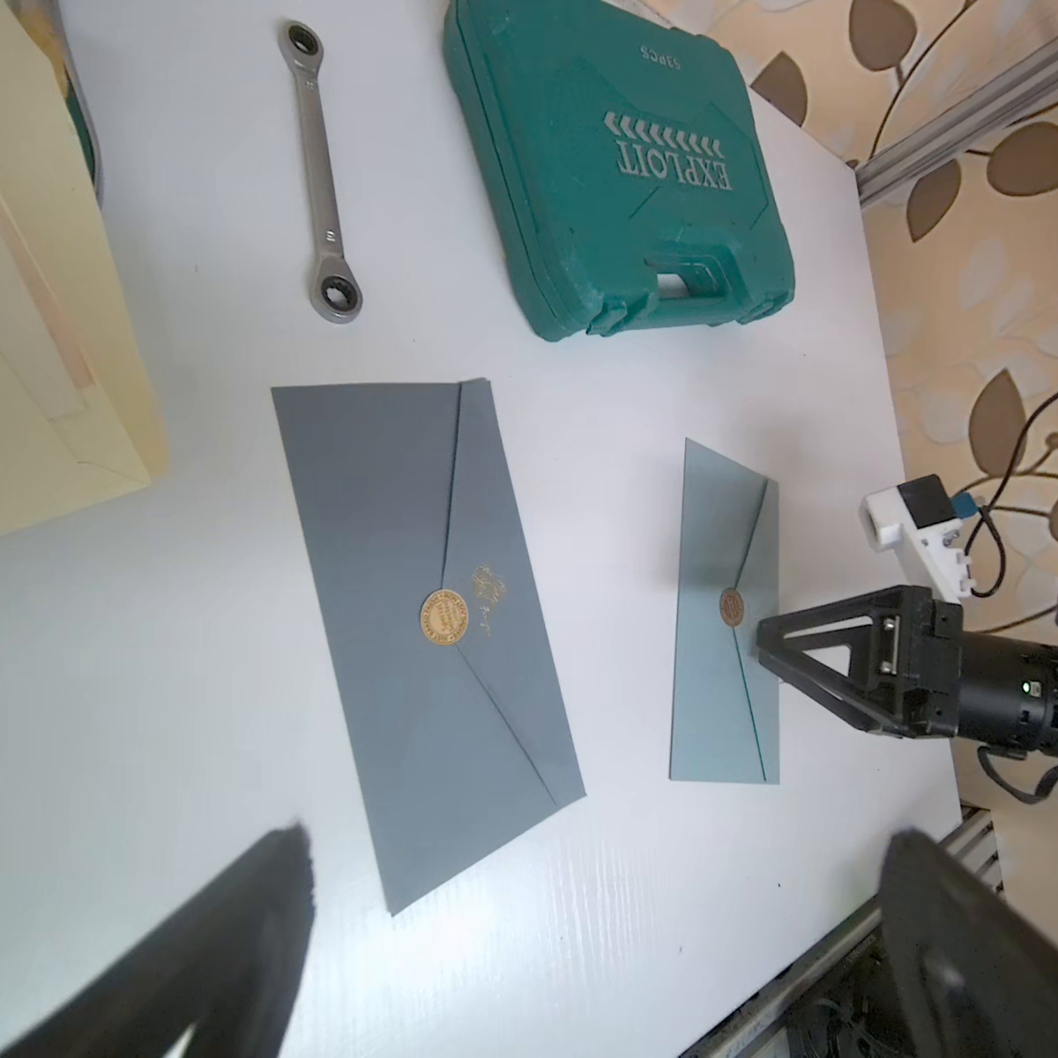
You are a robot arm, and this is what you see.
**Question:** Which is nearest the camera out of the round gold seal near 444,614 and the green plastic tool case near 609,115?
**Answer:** The round gold seal.

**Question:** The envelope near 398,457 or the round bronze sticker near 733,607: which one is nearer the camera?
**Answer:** The envelope.

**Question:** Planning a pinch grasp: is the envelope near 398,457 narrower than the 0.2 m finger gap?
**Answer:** Yes.

